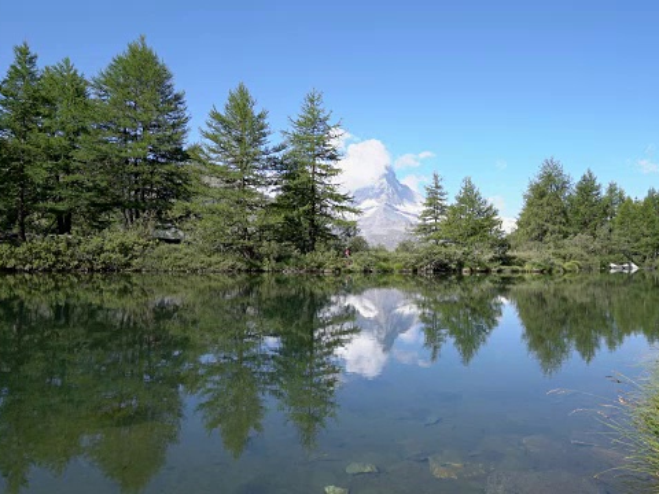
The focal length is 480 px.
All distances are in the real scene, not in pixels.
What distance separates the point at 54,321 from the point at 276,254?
21326 mm

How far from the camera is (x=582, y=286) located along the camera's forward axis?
78.7ft

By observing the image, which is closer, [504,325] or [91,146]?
[504,325]

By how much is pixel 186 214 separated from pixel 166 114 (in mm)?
6901

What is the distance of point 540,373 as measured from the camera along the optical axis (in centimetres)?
709

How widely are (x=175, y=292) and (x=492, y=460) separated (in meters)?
14.5

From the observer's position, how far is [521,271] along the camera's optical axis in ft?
133

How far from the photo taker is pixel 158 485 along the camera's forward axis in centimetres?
360

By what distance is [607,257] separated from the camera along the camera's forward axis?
49.4 meters

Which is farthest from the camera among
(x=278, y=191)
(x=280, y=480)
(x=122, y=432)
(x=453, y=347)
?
(x=278, y=191)

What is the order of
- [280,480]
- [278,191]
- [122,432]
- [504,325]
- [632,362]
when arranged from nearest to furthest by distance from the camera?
[280,480] < [122,432] < [632,362] < [504,325] < [278,191]

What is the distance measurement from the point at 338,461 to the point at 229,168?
95.7 feet

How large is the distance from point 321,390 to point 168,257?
24.6 meters

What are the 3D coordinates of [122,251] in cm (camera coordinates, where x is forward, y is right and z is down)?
(2809, -1186, 28)

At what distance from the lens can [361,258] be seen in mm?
34269

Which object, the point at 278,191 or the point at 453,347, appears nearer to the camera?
the point at 453,347

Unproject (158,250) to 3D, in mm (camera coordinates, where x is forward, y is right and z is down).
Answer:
(28820, -10097, 204)

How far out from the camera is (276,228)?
32.2 metres

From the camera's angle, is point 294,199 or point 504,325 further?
point 294,199

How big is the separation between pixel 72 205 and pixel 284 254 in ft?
42.1

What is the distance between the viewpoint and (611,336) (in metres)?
9.70

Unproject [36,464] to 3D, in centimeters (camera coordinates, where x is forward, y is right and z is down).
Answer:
(388, -231, 172)

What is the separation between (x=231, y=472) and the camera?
12.5ft
